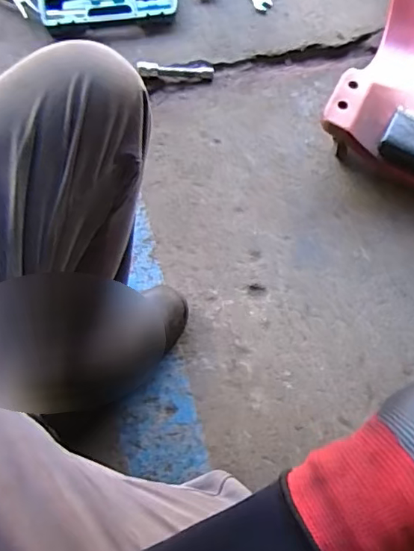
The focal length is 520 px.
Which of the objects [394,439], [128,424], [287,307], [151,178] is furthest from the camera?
[151,178]

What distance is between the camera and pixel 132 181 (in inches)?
22.20

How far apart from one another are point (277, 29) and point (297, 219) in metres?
0.464

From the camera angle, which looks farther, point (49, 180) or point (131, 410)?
point (131, 410)

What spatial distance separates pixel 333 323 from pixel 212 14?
72.7 cm

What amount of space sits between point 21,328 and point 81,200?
0.222 meters

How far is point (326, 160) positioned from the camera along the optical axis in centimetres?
100.5

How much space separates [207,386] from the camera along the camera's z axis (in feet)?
2.697

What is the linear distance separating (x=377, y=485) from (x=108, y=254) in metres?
0.498

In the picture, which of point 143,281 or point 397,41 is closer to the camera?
point 143,281

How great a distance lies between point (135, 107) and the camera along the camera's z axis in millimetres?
539

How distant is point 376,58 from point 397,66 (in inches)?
2.43

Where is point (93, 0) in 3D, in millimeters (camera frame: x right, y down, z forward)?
(-229, -564, 1160)

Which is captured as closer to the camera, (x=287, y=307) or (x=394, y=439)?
(x=394, y=439)

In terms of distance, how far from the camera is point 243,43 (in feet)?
3.683

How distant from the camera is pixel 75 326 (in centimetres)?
69.3

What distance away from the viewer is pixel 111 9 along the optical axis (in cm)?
115.1

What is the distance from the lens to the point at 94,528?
36.4cm

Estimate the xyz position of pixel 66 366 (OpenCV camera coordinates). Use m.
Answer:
(-0.180, 0.119, 0.688)

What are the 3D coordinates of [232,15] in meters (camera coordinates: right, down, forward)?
(0.059, -0.548, 1.162)

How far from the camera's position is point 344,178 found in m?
0.990

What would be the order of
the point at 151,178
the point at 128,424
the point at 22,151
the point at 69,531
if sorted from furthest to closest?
the point at 151,178 > the point at 128,424 > the point at 22,151 > the point at 69,531

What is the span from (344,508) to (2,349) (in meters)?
0.537
